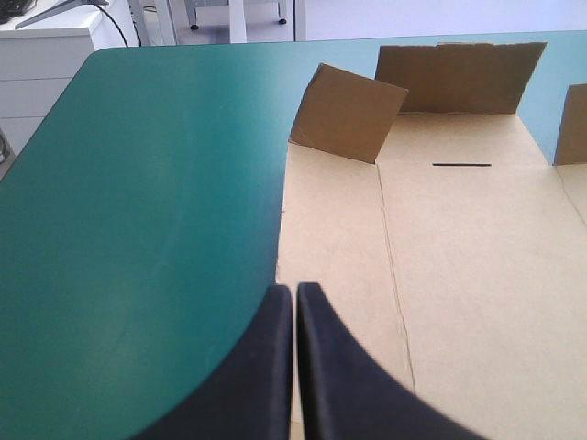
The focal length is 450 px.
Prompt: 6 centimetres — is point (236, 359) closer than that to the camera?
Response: No.

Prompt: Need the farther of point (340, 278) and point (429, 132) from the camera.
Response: Point (429, 132).

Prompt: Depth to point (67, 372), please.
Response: 32.0 centimetres.

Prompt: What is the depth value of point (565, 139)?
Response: 45.1 centimetres.

